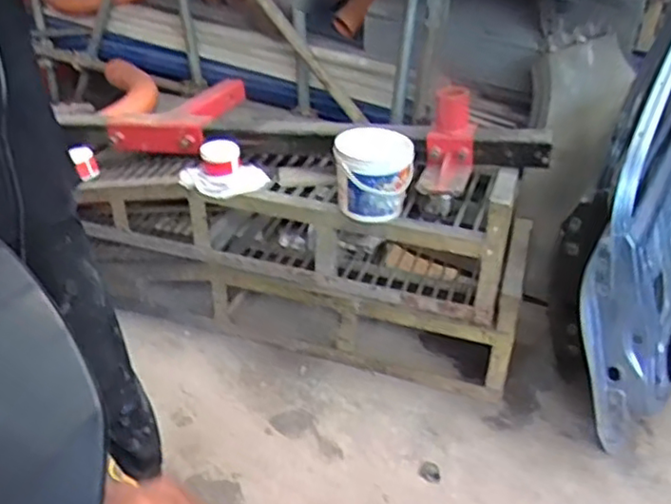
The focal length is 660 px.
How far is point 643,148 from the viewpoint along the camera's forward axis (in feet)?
4.88

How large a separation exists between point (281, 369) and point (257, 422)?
21.1cm

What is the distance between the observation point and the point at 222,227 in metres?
2.16

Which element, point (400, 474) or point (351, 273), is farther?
point (351, 273)

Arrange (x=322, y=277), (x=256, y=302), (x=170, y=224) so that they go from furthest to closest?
1. (x=170, y=224)
2. (x=256, y=302)
3. (x=322, y=277)

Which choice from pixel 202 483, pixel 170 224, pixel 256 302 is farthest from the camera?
pixel 170 224

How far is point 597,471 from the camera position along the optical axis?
1659mm

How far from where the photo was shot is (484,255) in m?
1.65

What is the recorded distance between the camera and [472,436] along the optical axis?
1.74 meters

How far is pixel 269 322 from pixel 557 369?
88.3 cm

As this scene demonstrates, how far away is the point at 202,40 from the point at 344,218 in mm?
1309

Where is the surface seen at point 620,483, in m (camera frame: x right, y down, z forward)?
(0.712, 0.579, 1.640)

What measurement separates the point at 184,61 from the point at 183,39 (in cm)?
8.8

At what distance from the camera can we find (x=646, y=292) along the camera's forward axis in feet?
5.09

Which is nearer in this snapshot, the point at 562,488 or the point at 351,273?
the point at 562,488

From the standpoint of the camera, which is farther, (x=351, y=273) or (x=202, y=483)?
(x=351, y=273)

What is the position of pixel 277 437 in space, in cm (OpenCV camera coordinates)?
(-15.4, 49.7, 175.3)

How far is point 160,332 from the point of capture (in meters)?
2.04

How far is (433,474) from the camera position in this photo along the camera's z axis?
1656 mm

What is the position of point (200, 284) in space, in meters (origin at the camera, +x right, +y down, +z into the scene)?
(-0.414, 0.100, 2.005)

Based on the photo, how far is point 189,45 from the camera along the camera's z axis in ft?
8.62

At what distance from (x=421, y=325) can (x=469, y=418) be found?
0.935ft

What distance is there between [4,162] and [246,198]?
0.80 metres
